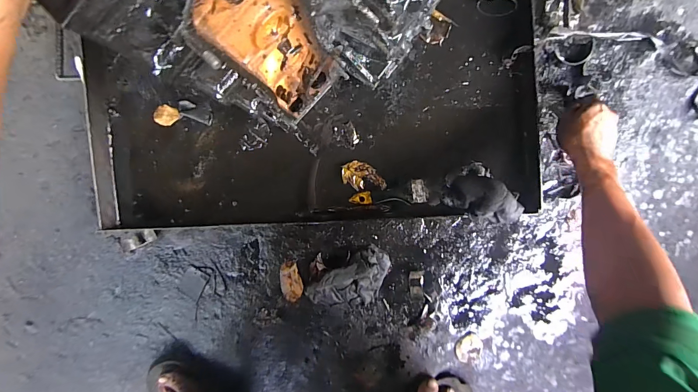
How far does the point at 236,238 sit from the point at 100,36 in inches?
19.95

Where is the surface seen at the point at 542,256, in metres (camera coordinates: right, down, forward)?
(0.372, 0.116, 0.643)

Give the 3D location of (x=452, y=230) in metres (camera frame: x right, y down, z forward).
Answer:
(0.201, 0.067, 0.650)

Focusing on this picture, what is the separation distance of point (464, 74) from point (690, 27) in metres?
0.43

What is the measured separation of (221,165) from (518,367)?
71.1 cm

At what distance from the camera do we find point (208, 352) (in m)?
0.70

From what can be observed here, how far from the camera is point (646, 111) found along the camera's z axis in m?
0.62

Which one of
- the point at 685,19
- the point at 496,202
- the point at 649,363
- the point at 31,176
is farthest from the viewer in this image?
the point at 31,176

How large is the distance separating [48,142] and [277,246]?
530 mm

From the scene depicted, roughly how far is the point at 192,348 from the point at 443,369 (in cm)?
52.0

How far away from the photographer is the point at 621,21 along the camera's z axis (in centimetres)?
62.5

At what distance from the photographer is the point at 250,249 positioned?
2.246 feet

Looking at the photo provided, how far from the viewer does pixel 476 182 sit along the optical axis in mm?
589

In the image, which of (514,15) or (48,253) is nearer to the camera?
(514,15)

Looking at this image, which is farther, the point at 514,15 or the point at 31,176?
the point at 31,176

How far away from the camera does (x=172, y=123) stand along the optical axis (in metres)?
0.67

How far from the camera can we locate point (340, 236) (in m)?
0.67

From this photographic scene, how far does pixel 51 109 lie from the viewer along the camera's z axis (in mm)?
701

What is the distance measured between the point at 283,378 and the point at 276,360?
39 mm

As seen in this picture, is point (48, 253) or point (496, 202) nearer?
point (496, 202)

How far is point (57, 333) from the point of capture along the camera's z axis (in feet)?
2.42

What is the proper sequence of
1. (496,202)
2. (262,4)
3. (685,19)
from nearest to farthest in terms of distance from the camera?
(262,4), (496,202), (685,19)

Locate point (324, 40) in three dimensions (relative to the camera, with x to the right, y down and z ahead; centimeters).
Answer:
(-3.3, -21.2, 45.8)
